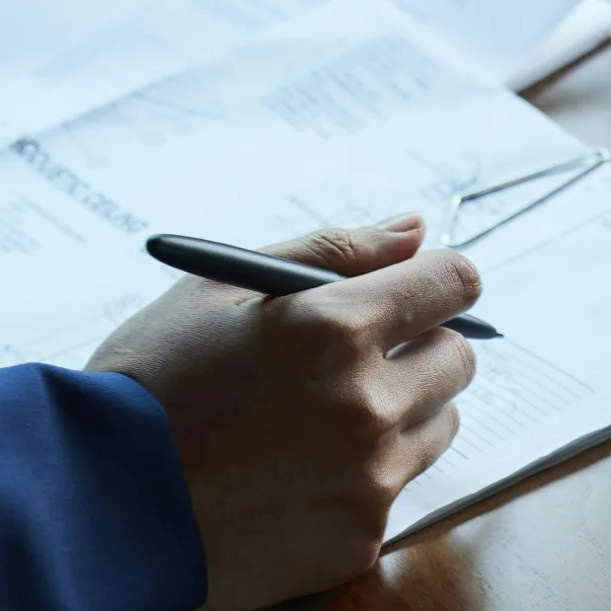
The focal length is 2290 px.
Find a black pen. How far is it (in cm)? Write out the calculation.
Position in the image: (266, 272)
Opposite edges: (148, 244), (502, 336)
Apparent size = √((502 - 148)² + (336 - 244)²) = 366 px
Actual size ≈ 13.2 cm
Distance from the camera = focal length · actual size / apparent size = 2290 · 13.2 / 366 = 82.6 cm
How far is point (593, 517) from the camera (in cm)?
85.0
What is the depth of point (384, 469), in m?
0.834
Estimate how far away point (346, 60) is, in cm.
112.6
